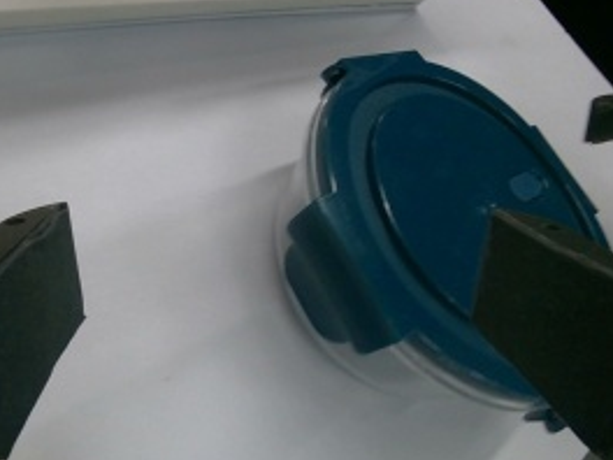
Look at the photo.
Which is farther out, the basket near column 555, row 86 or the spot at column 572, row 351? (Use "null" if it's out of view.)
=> null
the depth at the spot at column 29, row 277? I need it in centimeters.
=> 8.0
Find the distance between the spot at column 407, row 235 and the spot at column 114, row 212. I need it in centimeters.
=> 11.3
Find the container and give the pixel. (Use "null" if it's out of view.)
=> column 435, row 189
